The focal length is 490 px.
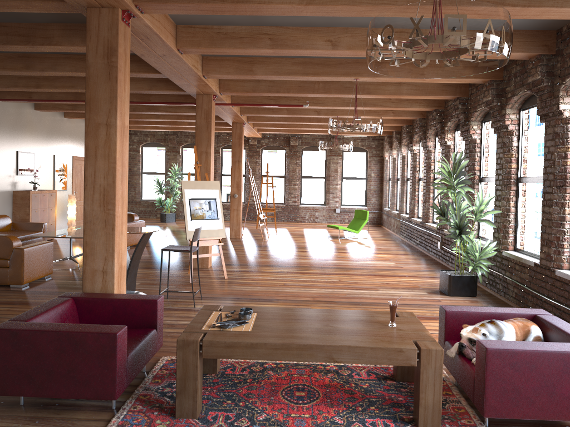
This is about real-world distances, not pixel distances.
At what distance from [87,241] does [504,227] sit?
5.59 m

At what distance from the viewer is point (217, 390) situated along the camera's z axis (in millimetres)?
3725

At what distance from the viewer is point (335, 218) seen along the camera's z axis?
1788cm

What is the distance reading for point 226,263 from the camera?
9.29 meters

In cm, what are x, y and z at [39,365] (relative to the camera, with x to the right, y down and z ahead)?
(-161, 115, 323)

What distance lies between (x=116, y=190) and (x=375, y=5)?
2752mm

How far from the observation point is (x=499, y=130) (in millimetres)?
7236

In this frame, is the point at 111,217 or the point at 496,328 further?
the point at 111,217

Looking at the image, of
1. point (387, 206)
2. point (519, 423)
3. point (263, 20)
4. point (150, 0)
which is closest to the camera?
point (519, 423)

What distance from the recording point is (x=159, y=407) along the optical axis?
3417 mm

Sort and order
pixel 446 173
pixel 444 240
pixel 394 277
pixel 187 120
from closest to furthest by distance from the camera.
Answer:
pixel 446 173, pixel 394 277, pixel 444 240, pixel 187 120

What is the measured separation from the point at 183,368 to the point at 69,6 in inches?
130

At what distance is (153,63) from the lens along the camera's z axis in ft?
21.0

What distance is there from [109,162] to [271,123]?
1040 centimetres

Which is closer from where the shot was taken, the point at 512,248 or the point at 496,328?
the point at 496,328

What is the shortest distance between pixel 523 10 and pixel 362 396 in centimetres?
345

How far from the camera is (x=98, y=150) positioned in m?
4.32

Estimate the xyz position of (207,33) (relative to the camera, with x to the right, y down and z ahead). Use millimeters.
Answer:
(-895, -1832, 5722)

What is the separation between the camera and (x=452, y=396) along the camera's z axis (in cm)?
371

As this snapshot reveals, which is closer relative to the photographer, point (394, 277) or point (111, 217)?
point (111, 217)

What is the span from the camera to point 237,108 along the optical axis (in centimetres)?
1118

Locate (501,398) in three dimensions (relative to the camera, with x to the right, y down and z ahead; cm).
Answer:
(136, 131, 310)

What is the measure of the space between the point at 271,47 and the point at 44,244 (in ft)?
15.1
